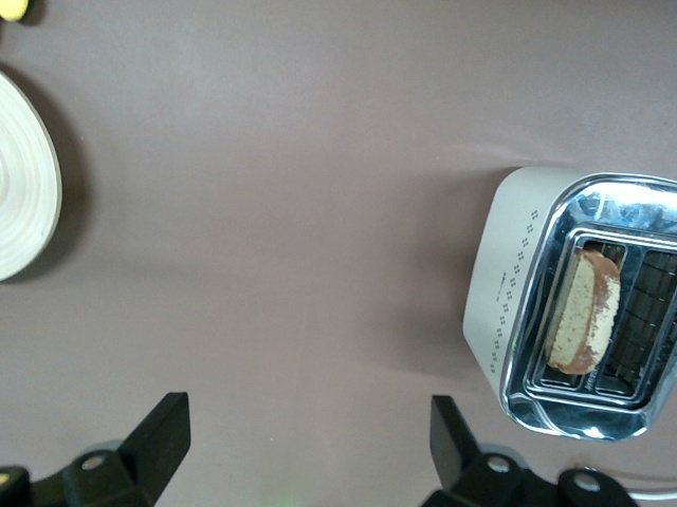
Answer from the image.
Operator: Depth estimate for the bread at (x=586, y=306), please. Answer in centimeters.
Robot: About 32.9 cm.
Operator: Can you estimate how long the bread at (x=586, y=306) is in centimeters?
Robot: About 10.3 cm.
